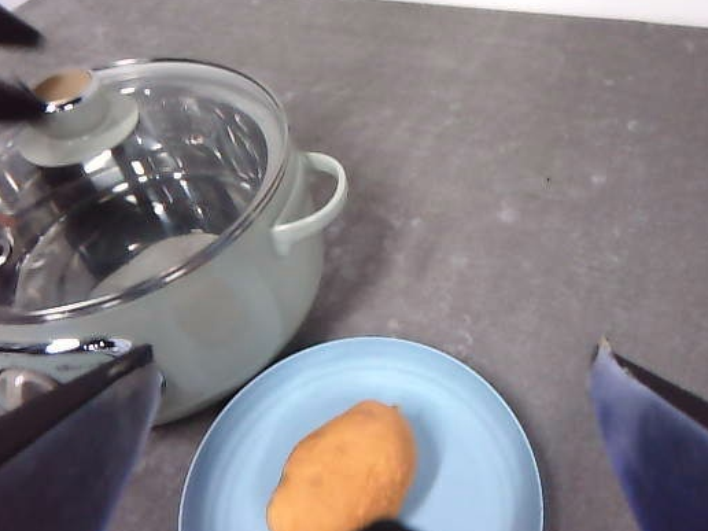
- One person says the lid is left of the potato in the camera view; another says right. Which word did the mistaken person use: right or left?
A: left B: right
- B: right
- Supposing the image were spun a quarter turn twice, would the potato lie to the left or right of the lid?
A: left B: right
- A: left
